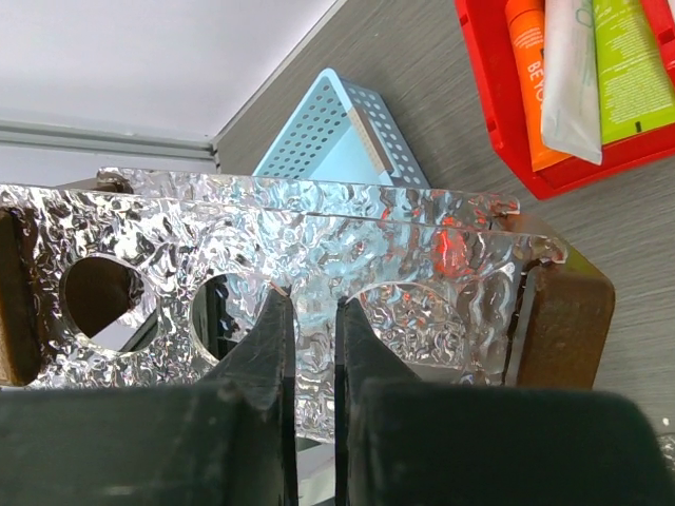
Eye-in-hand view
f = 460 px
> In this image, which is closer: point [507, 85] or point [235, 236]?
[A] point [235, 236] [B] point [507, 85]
A
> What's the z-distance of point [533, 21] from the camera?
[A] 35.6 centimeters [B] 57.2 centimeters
A
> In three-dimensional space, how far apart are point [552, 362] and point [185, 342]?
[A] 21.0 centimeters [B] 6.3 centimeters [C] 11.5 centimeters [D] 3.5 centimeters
C
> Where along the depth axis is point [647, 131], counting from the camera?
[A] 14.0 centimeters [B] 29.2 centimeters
B
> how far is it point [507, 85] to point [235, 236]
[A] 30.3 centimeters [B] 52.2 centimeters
A
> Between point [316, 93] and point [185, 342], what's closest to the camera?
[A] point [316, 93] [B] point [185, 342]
B
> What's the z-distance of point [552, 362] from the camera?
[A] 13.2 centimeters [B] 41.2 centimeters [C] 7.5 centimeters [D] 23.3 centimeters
A
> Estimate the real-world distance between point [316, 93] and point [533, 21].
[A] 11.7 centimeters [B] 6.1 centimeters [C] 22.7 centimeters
C
